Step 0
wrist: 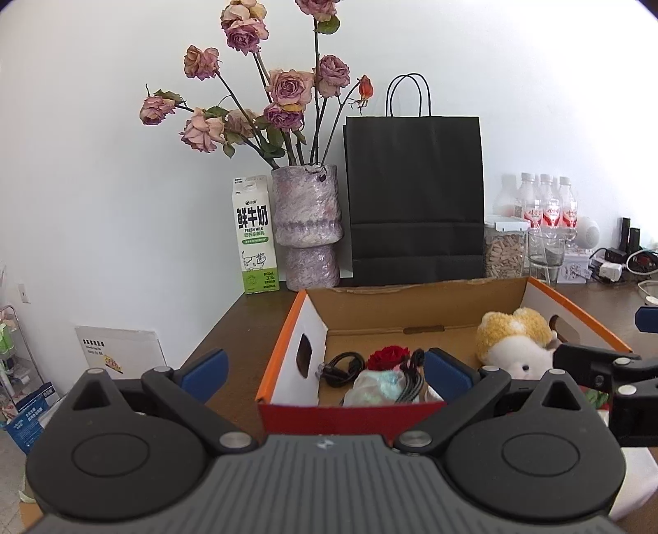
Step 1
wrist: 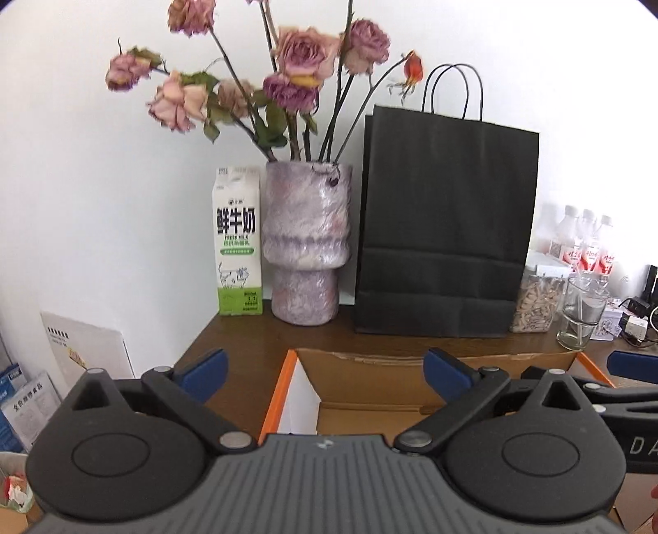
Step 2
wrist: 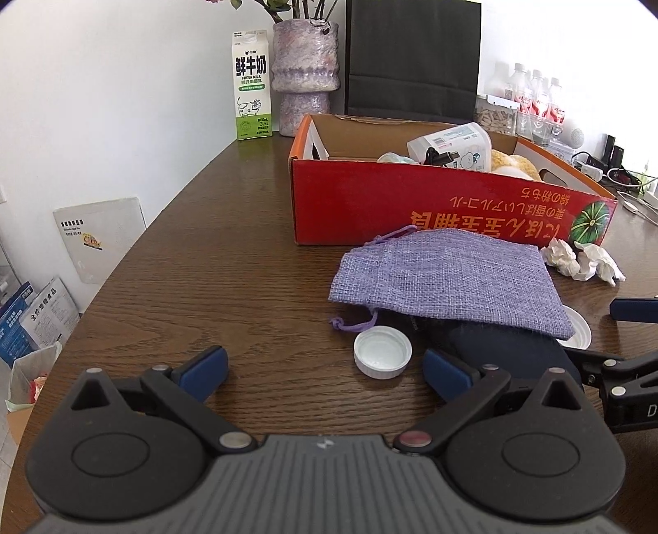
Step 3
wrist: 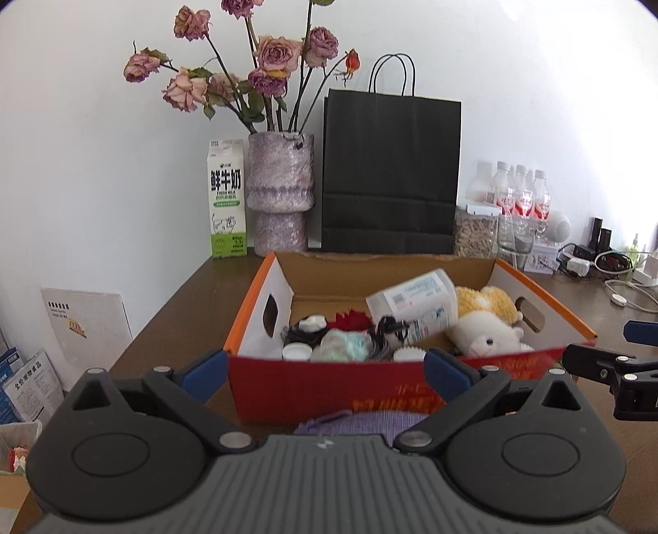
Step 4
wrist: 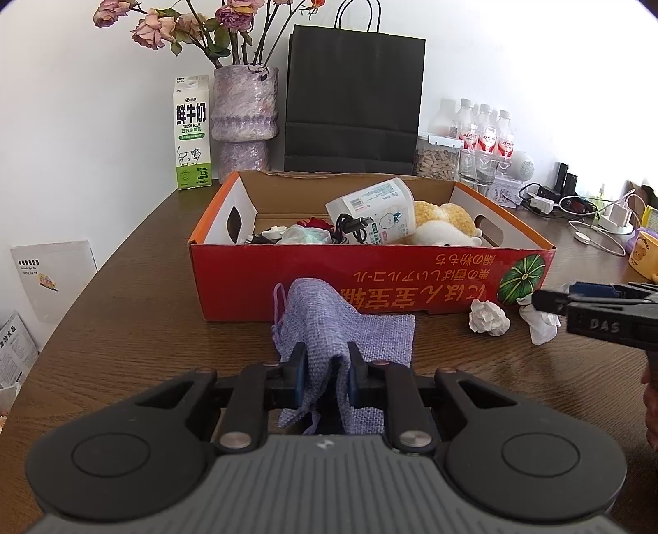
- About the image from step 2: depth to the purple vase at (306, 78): 472 mm
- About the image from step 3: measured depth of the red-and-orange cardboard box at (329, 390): 200 mm
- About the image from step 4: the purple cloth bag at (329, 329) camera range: 148 mm
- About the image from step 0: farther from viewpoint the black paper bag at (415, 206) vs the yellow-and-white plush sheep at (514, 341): the black paper bag
